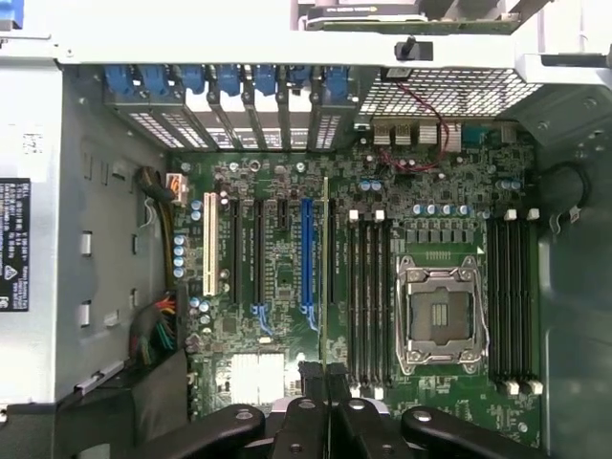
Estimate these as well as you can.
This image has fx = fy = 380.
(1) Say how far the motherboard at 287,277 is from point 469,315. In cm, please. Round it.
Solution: Approx. 16 cm
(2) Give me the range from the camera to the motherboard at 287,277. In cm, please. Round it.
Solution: Approx. 33 cm
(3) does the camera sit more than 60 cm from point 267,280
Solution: No
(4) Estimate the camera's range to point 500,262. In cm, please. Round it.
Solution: Approx. 33 cm
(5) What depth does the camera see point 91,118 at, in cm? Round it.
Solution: Approx. 21 cm
